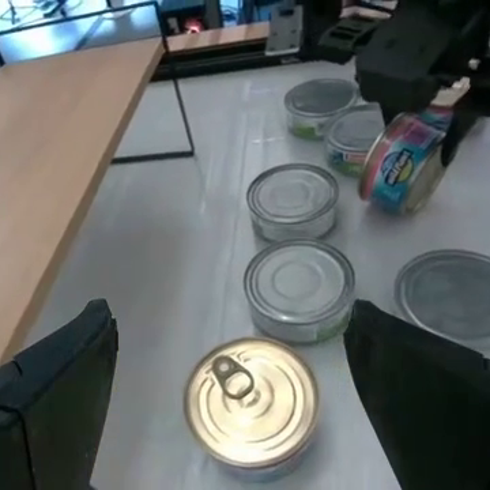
Moving forward 20 in along where it's aimed, does the hand stay short of the blue-and-red-labelled can at pixel (404, 170)? Answer in JSON.
Answer:
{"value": false}
Moving forward 6.9 in along where it's aimed, does the hand stay short of the tin at pixel (291, 195)? Answer in JSON.
Answer:
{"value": true}
If you want to line up with the tin at pixel (291, 195), is it a left or a right move? Answer in JSON.
Answer:
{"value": "right"}
gripper has to go right for the blue-and-red-labelled can at pixel (404, 170)? Answer in JSON.
Answer:
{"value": true}
